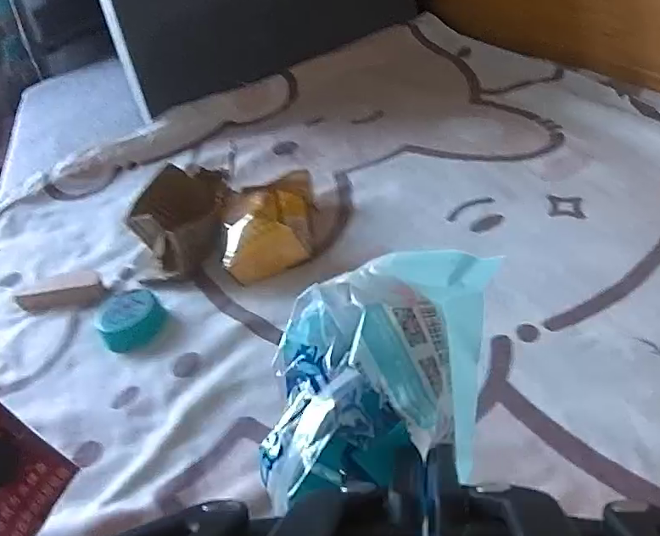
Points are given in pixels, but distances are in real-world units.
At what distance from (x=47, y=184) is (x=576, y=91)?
53.8cm

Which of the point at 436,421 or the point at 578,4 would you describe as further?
the point at 578,4

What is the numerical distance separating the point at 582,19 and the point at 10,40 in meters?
1.601

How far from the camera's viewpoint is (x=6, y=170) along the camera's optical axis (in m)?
0.837

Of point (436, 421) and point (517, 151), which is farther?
point (517, 151)

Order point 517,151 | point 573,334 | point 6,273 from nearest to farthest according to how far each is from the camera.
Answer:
point 573,334 < point 517,151 < point 6,273

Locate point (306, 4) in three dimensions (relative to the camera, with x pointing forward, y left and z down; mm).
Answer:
(678, 34, -299)

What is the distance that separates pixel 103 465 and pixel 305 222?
0.697ft

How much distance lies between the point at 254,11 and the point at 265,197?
0.319 metres

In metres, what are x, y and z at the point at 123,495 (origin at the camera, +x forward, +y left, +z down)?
(0.301, 0.110, 0.115)

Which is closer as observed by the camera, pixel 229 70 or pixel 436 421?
pixel 436 421

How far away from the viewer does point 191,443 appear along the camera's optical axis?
0.321 meters

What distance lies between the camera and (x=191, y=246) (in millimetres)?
444

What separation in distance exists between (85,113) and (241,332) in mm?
700

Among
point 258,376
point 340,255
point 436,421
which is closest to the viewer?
point 436,421

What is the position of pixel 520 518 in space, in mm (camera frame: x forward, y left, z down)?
(80, -26, 35)

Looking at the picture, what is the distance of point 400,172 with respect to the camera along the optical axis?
0.493 metres

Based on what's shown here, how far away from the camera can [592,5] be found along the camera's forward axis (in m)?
0.484

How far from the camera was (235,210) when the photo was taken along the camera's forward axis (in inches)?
17.72

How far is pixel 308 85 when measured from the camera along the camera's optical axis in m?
0.686

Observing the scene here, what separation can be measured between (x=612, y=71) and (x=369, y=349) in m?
0.483

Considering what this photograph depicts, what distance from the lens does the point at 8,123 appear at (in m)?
1.610

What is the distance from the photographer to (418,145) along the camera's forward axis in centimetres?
52.5
